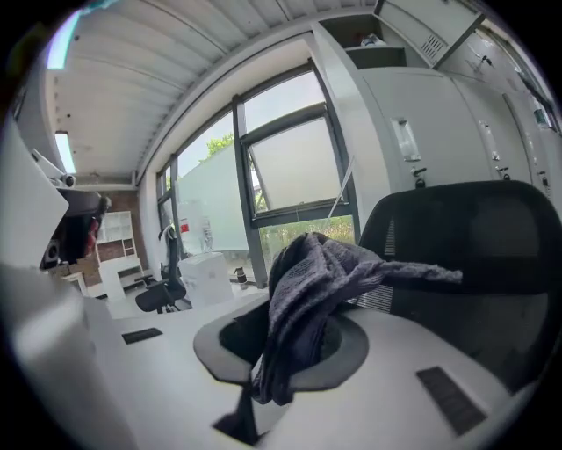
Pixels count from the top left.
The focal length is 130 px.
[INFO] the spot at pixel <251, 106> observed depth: 125 cm
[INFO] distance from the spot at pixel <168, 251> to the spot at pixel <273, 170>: 153 cm
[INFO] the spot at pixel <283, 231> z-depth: 127 cm
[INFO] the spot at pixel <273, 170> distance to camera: 129 cm
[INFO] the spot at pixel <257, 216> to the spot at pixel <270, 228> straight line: 17 cm
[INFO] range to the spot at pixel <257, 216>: 125 cm
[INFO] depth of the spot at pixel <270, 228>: 132 cm
